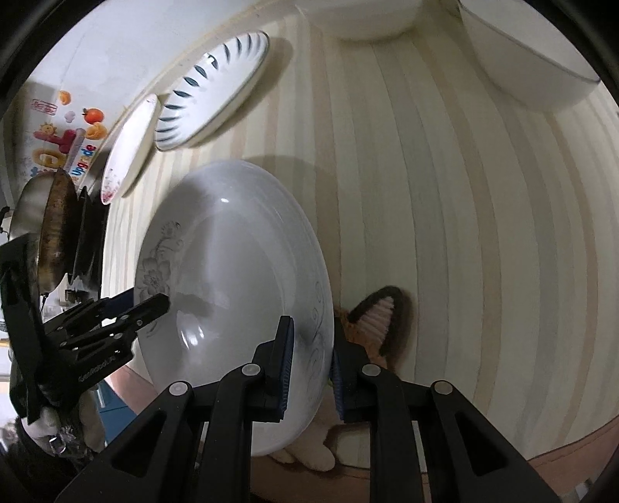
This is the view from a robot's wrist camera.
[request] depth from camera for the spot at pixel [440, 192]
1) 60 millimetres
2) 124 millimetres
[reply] 2
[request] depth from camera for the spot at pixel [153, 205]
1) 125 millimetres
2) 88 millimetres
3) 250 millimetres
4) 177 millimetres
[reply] 3
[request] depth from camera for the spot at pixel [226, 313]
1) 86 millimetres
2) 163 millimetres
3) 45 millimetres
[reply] 2
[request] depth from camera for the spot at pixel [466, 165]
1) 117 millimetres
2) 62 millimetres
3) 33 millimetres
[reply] 1
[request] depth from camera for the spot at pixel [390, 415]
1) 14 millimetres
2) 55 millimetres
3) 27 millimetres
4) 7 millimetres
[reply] 2
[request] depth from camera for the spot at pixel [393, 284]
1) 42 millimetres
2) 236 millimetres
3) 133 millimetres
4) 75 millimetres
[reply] 3
